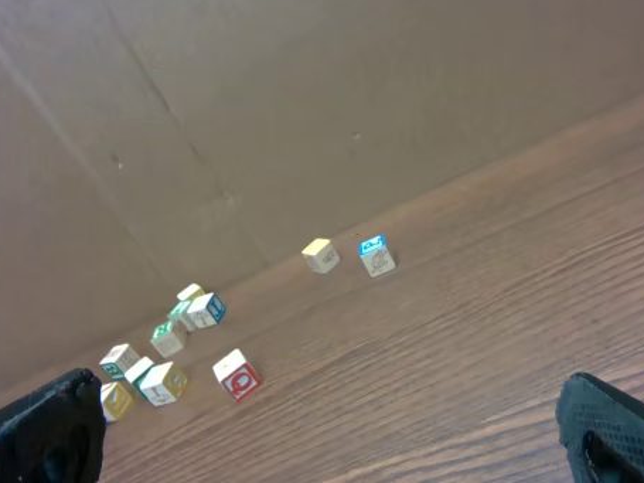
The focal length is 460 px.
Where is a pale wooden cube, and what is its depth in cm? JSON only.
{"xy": [164, 383], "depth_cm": 46.7}
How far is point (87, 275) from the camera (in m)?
0.67
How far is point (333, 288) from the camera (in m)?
0.52
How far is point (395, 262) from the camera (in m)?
0.51
